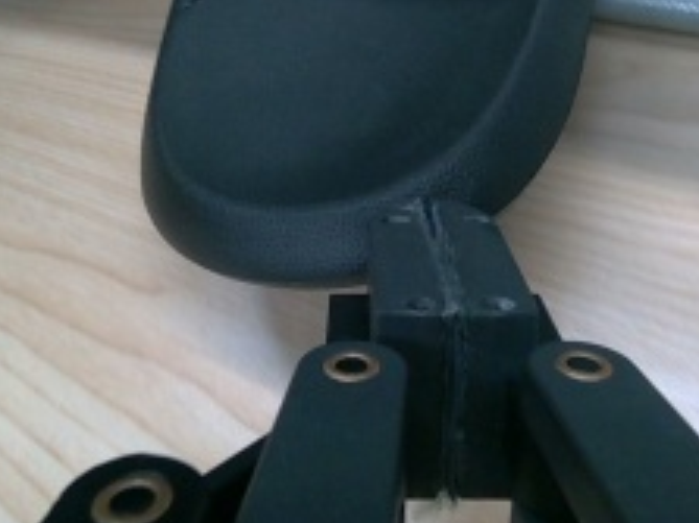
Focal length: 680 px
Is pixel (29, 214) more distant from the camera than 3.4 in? Yes.
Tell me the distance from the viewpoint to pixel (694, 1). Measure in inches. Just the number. 6.3
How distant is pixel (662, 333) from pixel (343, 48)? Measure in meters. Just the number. 0.087
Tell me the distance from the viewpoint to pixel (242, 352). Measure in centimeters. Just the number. 15.5
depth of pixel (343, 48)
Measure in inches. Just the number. 5.7
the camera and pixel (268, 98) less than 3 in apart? No.
